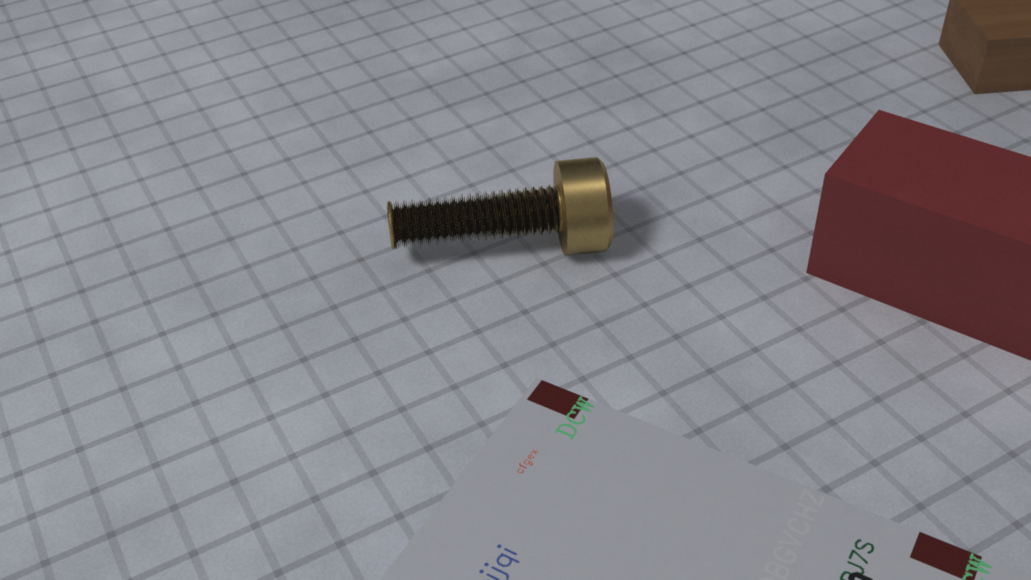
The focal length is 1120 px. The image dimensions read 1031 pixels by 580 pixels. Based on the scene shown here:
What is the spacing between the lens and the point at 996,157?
1.092ft

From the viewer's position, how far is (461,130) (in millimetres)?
421

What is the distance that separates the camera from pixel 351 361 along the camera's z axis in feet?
1.09

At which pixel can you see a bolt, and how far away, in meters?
(533, 210), 0.352 meters

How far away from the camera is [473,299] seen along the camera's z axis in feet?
1.15

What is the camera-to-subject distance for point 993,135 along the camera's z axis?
0.41 meters

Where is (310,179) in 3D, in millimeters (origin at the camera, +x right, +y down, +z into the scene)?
(-73, -39, 400)

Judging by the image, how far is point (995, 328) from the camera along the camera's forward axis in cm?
32.5

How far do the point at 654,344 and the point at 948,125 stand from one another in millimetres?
161

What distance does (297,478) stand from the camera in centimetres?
30.1

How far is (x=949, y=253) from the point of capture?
12.58 inches

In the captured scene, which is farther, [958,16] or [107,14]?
[107,14]

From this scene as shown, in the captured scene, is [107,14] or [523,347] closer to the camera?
[523,347]

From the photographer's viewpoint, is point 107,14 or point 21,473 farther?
point 107,14

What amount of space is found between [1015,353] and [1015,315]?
0.045ft

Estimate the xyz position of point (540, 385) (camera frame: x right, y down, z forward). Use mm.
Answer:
(7, 25, 290)

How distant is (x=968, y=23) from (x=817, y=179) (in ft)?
0.32

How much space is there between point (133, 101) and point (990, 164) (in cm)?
31.3
